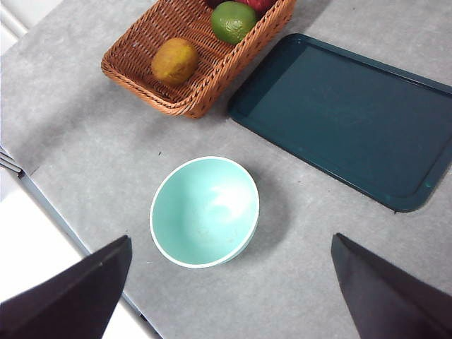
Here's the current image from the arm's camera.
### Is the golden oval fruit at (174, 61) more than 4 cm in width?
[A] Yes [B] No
[A]

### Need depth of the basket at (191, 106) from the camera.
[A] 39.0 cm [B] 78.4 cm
[A]

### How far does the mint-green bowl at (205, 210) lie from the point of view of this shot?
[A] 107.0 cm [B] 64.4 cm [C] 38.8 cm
[C]

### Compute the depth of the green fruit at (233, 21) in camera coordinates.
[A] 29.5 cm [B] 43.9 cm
[B]

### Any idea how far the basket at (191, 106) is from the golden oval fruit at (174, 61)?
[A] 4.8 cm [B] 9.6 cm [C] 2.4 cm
[B]

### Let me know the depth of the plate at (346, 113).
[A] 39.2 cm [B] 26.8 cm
[A]

